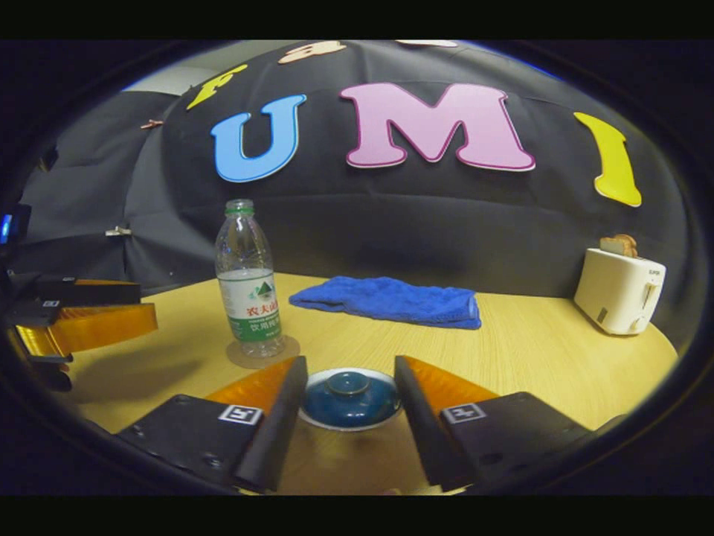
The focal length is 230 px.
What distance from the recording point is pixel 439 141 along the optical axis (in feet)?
1.157

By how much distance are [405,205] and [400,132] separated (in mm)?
188

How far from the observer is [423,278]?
0.496 meters

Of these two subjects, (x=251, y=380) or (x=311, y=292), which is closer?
(x=251, y=380)

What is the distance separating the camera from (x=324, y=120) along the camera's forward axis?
0.405 metres

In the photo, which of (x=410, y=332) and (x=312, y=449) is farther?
(x=410, y=332)

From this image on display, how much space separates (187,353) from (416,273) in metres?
0.478

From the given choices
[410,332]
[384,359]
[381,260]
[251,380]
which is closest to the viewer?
[251,380]

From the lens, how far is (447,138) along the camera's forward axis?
13.54 inches

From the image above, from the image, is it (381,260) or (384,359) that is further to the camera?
(381,260)

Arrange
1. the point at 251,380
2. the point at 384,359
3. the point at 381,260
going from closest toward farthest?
the point at 251,380 → the point at 384,359 → the point at 381,260

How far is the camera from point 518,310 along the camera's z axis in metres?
0.345

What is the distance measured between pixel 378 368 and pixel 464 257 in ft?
1.094

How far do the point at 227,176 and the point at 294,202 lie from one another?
0.265 meters

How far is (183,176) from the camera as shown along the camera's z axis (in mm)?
531

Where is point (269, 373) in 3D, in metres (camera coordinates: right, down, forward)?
(-0.052, 0.070, 0.113)

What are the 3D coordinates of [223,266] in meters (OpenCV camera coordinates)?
(-0.132, -0.005, 0.195)

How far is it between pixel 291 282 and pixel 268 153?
15.76 inches

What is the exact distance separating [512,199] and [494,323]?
11.10 inches

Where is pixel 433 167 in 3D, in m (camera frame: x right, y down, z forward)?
(0.154, -0.232, 0.385)

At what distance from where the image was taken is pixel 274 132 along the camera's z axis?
44.4cm

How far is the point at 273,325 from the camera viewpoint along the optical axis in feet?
0.755

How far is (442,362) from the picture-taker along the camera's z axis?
227 millimetres
